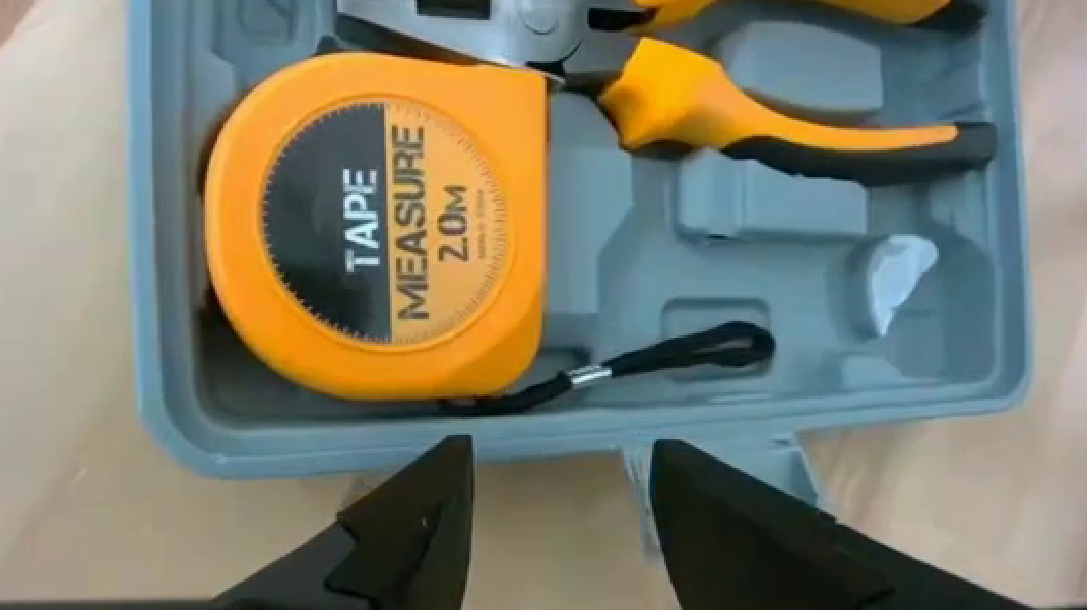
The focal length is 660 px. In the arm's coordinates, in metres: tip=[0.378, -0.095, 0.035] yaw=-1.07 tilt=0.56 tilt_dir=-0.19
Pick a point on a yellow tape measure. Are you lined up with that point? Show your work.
Yellow tape measure: at (376, 222)
Going straight down, the gripper lands at: (543, 459)
Gap right in the picture ≈ -0.033 m
Gap up in the picture ≈ 0.041 m
Picture right, in the arm's axes = (cos(yaw), sin(yaw)) = (cos(-1.07), sin(-1.07)) = (0.480, -0.877)
Picture up, in the arm's axes = (-sin(yaw), cos(yaw)) = (0.877, 0.480)
Move = gap right × picture right + gap up × picture up = -0.033 × (0.480, -0.877) + 0.041 × (0.877, 0.480) = (0.020, 0.049) m
Goal = tip + move = (0.378, -0.095) + (0.020, 0.049) = (0.398, -0.046) m
Length of the move = √(0.020² + 0.049²) = 0.053 m
Lined up (within 0.02 m)? 0.053 ≥ 0.02, so no
